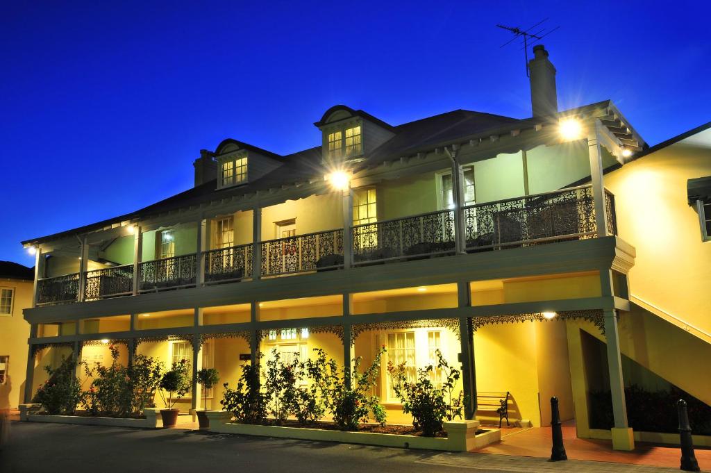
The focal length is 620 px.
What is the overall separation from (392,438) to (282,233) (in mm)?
8710

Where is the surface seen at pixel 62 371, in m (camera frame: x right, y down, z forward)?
(-8.82, 4.06, 18.83)

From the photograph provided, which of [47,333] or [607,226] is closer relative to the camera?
[607,226]

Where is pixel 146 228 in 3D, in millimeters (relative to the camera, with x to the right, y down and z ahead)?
(-6400, -234, 19156)

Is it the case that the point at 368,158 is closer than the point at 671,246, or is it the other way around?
the point at 671,246

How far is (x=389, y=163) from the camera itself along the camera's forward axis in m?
13.6

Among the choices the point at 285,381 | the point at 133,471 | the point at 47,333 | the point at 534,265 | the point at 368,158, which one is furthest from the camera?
the point at 47,333

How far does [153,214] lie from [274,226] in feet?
11.7

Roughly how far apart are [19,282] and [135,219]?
31.5 feet

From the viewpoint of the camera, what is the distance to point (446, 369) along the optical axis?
15.4 m

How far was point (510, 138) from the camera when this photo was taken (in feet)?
39.9

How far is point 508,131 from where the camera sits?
12.0 meters

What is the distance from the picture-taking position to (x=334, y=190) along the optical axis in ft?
48.9

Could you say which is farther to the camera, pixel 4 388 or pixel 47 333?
pixel 47 333

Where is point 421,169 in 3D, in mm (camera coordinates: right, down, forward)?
(1428, -1451, 13453)

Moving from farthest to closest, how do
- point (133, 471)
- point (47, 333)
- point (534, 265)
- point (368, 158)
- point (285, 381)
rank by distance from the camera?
point (47, 333)
point (368, 158)
point (285, 381)
point (534, 265)
point (133, 471)

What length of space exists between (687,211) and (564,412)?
5.77m

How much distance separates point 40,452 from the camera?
11891 millimetres

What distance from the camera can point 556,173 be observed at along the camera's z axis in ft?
47.9

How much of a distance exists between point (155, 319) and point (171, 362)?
1625 mm

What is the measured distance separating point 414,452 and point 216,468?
3.40 metres

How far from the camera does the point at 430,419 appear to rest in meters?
11.4

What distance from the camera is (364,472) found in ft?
30.2
